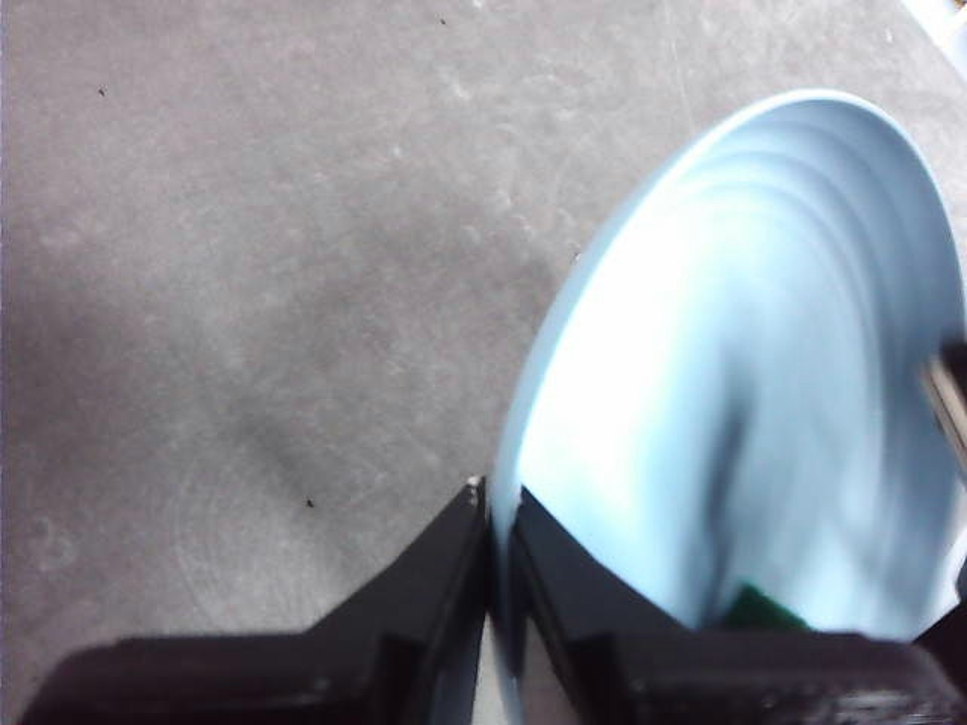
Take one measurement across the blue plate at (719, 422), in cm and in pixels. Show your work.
Real size ≈ 13.1 cm
Edges: (717, 615), (745, 110)
Size in pixels = √((745 − 717)² + (615 − 110)²) = 506 px
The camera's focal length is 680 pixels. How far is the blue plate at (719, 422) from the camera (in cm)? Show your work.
Depth = focal length × real size / size in pixels = 680 × 13.1 / 506 = 17.6 cm
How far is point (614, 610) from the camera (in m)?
0.083
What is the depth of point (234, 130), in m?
0.385
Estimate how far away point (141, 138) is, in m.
0.361
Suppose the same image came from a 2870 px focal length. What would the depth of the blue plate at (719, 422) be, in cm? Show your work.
Depth = focal length × real size / size in pixels = 2870 × 13.1 / 506 = 74.3 cm
